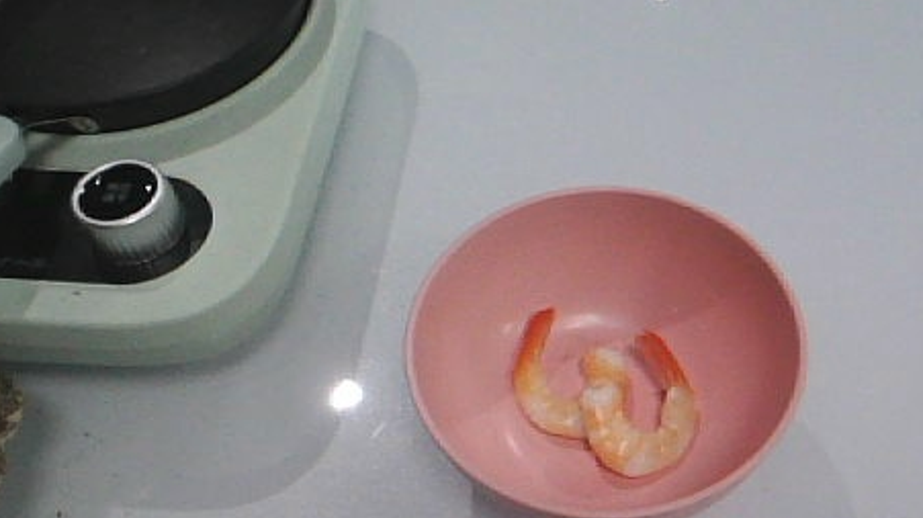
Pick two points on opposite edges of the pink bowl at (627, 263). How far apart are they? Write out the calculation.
Actual span: about 13.2 cm
Edges: (406, 354), (805, 354)
Span in the image = 805 - 406 = 399 px
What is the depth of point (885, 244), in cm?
43.7
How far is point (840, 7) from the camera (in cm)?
52.8
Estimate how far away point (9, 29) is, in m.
0.437
